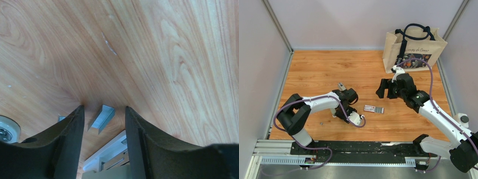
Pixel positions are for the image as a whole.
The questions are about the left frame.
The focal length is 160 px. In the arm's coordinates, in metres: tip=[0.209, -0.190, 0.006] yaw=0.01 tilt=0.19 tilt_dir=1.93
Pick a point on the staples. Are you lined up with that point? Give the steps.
Staples: pixel (101, 118)
Where the gripper would land: (104, 109)
Gap right in the image ≈ -0.002 m
Gap up in the image ≈ -0.013 m
Image right, in the arm's axes = (cos(yaw), sin(yaw)) = (cos(0.01), sin(0.01)) = (1.000, 0.010)
Image up, in the arm's axes = (-sin(yaw), cos(yaw)) = (-0.010, 1.000)
Move = gap right × image right + gap up × image up = -0.002 × (1.000, 0.010) + (-0.013) × (-0.010, 1.000) = (-0.002, -0.013) m
New position = tip + move = (0.209, -0.190) + (-0.002, -0.013) = (0.207, -0.203) m
Length of the move = √((-0.002)² + (-0.013)²) = 0.013 m
Lined up (within 0.02 m)? 0.013 < 0.02, so yes
